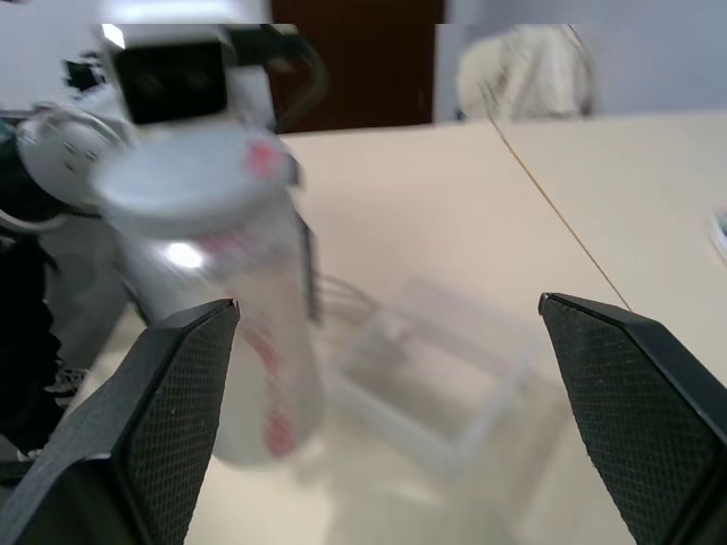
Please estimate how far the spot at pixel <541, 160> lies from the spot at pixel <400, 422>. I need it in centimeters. 43.0 cm.
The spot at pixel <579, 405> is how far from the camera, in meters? 0.087 m.
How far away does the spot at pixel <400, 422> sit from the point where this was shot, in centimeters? 25.7 cm.
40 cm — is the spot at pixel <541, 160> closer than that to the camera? Nope.
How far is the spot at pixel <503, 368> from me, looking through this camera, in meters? 0.296 m.
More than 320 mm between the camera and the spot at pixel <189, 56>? Nope.
